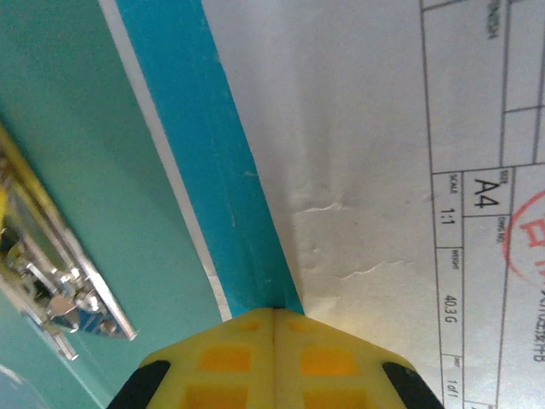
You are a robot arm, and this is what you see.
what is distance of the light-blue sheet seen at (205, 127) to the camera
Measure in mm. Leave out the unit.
65
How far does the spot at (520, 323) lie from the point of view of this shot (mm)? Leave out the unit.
69
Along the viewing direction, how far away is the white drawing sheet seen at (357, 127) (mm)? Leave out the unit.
56
